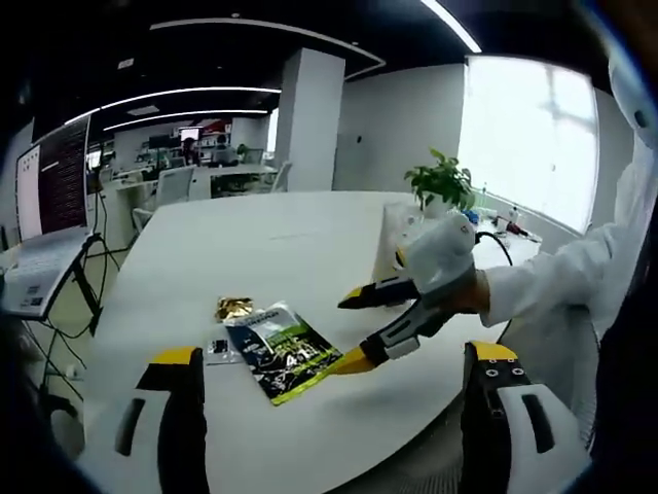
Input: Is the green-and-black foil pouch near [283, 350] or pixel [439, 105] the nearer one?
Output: The green-and-black foil pouch near [283, 350]
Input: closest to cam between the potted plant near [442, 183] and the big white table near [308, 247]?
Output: The big white table
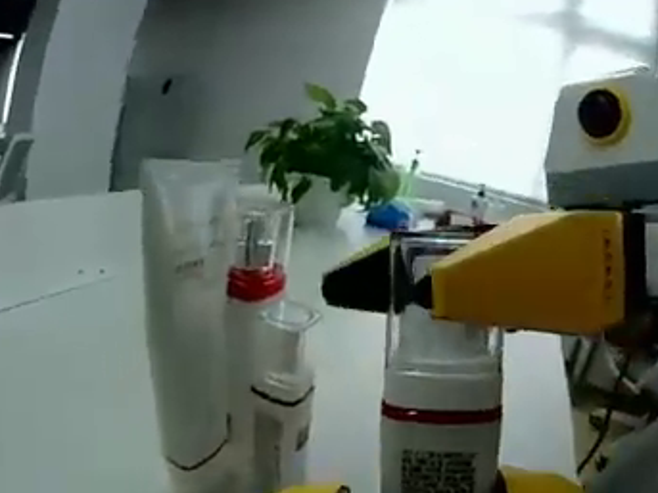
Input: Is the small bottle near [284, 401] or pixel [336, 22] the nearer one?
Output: The small bottle near [284, 401]
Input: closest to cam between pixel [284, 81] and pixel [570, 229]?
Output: Pixel [570, 229]
